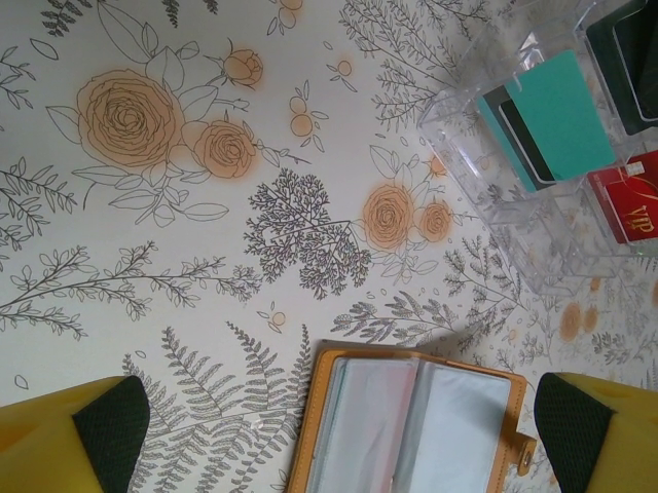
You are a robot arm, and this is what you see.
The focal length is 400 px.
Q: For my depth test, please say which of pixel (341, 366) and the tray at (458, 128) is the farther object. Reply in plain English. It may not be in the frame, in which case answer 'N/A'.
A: The tray at (458, 128) is further away.
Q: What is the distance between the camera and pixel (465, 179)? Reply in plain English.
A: Somewhere near 27.8 cm.
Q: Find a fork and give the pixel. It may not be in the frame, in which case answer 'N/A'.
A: N/A
